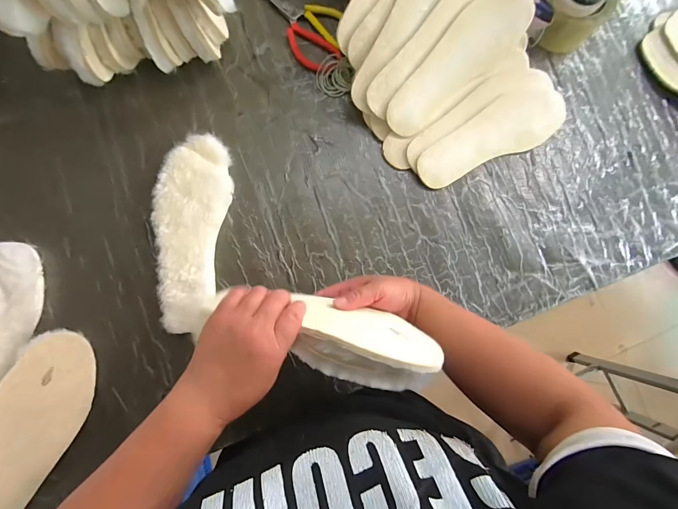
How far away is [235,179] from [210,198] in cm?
5.0

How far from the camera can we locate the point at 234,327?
1.002 feet

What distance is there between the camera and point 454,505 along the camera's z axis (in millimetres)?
195

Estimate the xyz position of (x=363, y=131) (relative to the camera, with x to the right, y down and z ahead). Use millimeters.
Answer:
(38, -192, 520)

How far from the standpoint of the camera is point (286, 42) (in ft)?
1.716

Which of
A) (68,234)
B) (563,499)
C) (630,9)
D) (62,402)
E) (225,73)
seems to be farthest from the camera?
(630,9)

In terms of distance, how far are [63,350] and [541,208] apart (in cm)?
71.3

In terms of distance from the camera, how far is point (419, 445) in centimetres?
23.5

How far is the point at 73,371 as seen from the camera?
430 mm

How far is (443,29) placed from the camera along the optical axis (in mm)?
469

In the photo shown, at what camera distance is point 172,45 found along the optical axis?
461 millimetres

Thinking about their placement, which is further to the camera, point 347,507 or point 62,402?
point 62,402

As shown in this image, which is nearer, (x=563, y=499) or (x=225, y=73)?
(x=563, y=499)

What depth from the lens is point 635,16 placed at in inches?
22.54

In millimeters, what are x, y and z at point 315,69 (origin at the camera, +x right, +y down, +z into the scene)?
(-37, -291, 524)

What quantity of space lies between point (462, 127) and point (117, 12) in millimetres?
484

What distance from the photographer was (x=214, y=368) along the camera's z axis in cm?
29.9

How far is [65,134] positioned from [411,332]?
1.797 feet

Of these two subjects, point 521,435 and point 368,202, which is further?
point 368,202

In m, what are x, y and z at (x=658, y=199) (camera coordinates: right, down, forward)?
(0.525, -0.091, 0.545)

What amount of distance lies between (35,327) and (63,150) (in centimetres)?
24.8

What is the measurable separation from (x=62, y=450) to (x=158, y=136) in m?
0.437

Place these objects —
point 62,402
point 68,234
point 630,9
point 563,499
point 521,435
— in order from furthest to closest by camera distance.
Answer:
point 630,9 → point 68,234 → point 62,402 → point 521,435 → point 563,499
